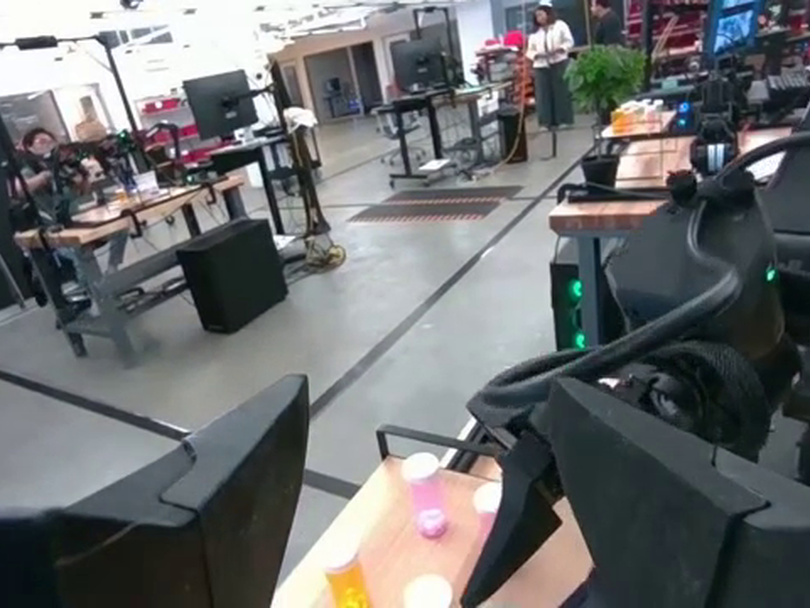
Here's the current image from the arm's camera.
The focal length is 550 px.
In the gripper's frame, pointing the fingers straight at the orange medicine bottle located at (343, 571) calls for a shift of 1.5 inches to the left and 8.3 inches down.
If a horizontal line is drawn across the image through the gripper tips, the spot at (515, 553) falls below it.
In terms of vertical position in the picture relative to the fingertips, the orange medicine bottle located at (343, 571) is further down.
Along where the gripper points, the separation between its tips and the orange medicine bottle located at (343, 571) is 6.4 inches.
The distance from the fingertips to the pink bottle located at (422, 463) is 12.3 inches.
